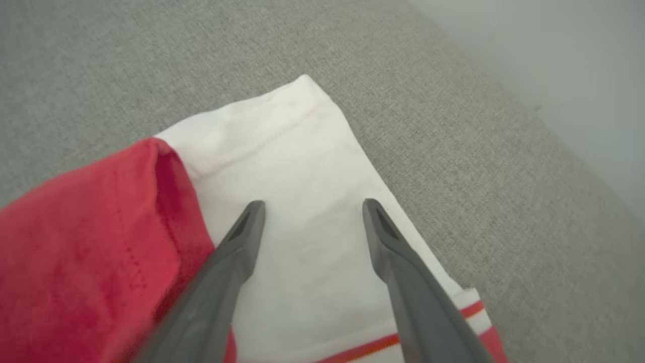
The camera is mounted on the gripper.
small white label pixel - not visible
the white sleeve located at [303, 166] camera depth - 11.4 centimeters
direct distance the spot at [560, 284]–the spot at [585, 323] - 1.9 centimeters
